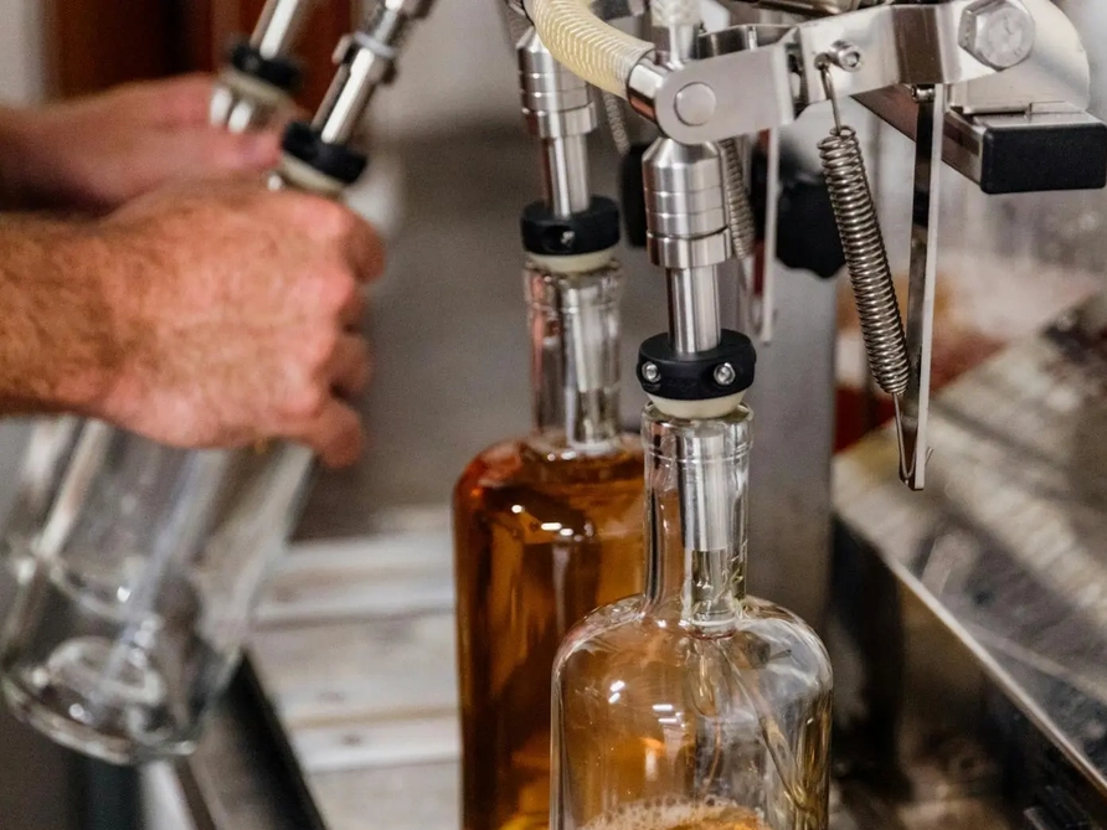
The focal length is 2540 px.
Operator: Estimate the real-world distance between the bottle filled with amber liquid @ x=540, y=560 and the filling nozzle @ x=571, y=261. (Unit: cm) No need to be exact.
Robot: 12 cm
Operator: Estimate the filling nozzle @ x=571, y=261's real width, not how big it looks in the image. (Unit: cm) No need to be exact.
Robot: 3 cm
Operator: Estimate, in the real 3D scene, the distance from the chrome cylinder @ x=688, y=235 to the white rubber seal @ x=699, y=407. (Unit: cm) No need to be exact.
Robot: 6 cm
Operator: The coiled metal spring @ x=864, y=254 — how long is it? (Unit: cm) No need to be exact.
Robot: 10 cm
Operator: Would the chrome cylinder @ x=688, y=235 go between two walls 6 cm apart?
Robot: yes
